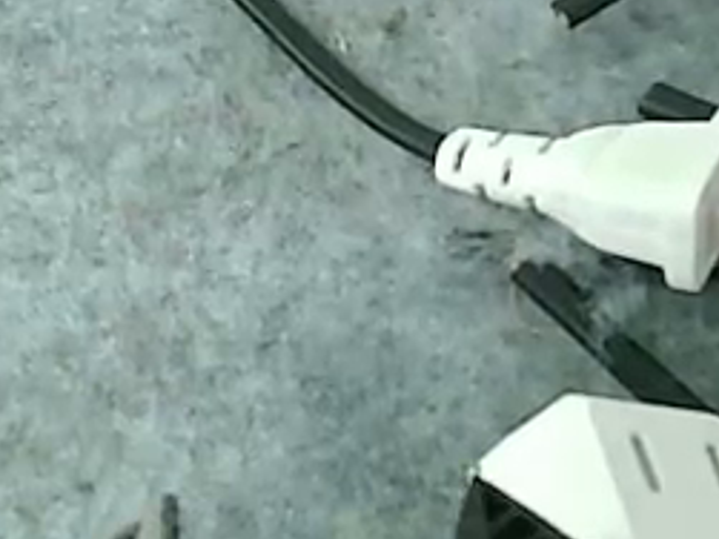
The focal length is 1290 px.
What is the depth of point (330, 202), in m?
0.184
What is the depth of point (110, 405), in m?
0.181
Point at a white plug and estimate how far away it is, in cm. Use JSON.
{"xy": [654, 193], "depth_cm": 15.8}
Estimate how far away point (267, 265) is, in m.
0.183
